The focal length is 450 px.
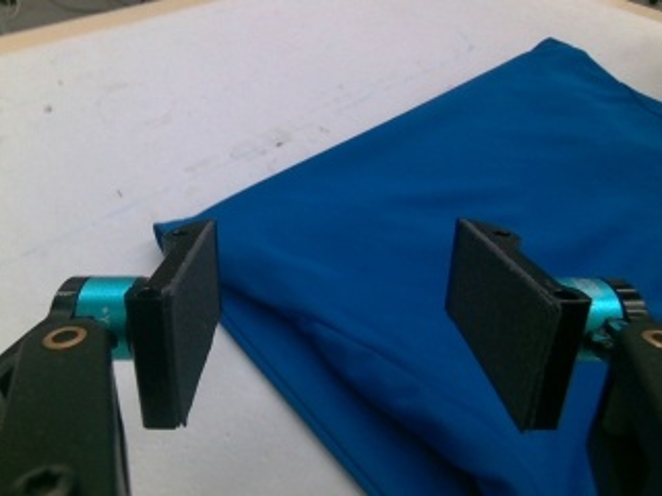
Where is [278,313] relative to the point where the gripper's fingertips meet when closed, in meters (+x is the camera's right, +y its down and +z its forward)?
(-0.023, 0.019, 0.070)

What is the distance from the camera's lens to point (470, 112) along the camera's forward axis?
0.303 meters

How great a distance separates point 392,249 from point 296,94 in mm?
151

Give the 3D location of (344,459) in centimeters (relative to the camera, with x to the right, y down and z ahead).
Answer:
(0.4, 7.2, 15.2)

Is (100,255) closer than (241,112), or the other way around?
(100,255)

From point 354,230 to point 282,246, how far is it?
3.8 cm

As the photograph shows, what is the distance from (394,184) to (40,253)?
179 mm

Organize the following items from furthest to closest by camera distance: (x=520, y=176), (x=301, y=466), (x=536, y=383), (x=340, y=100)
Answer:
(x=340, y=100) → (x=520, y=176) → (x=301, y=466) → (x=536, y=383)

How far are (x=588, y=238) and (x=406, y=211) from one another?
93 millimetres

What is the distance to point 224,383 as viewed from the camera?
0.165m

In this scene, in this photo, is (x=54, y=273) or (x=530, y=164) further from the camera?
(x=530, y=164)

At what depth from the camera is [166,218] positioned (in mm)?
218

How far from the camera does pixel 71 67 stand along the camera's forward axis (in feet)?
1.004

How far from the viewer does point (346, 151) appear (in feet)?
0.849

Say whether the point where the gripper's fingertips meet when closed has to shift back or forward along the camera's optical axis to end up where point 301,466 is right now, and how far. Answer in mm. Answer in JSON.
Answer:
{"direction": "forward", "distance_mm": 35}

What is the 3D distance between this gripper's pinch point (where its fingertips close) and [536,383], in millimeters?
51

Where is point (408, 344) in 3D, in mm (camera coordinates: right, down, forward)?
(29, 37, 176)

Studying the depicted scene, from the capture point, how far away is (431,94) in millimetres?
327

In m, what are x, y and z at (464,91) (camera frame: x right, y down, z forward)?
(0.092, -0.108, 0.318)

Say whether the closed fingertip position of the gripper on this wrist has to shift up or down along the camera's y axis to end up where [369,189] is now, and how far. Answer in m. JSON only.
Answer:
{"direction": "up", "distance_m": 0.039}

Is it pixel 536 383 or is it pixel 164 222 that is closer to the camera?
pixel 536 383

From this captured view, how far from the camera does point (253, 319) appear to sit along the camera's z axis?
181mm

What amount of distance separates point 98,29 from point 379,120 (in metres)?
0.245

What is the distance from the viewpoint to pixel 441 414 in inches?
6.01

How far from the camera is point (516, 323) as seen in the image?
3.41 inches

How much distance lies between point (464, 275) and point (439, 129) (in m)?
0.195

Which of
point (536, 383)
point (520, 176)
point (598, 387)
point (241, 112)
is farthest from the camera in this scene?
point (241, 112)
